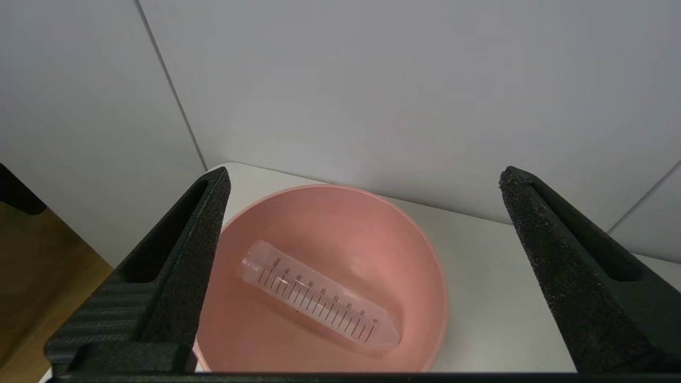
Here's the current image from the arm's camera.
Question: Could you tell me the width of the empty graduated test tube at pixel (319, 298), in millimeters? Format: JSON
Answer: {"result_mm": 29}

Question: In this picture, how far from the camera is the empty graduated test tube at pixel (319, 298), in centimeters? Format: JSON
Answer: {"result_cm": 23.3}

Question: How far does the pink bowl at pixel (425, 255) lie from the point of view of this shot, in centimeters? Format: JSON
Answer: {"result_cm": 22.7}

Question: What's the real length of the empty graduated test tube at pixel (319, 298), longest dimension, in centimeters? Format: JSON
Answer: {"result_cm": 12.0}

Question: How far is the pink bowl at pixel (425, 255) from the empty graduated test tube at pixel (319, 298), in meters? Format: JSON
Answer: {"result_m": 0.077}

